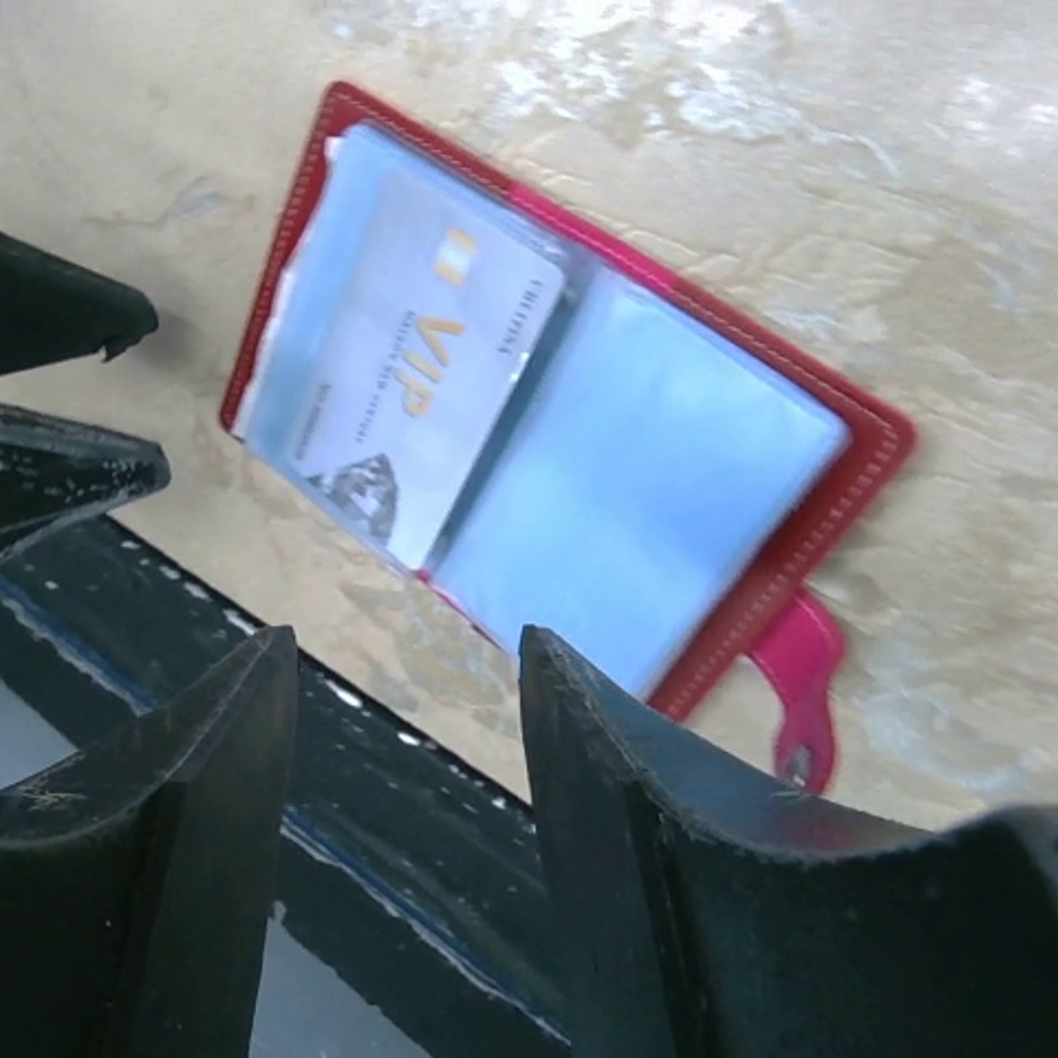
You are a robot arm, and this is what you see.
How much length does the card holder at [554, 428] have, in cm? 16cm.
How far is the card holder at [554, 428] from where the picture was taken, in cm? 20cm.
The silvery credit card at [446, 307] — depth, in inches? 8in.
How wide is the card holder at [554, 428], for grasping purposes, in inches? 4in.
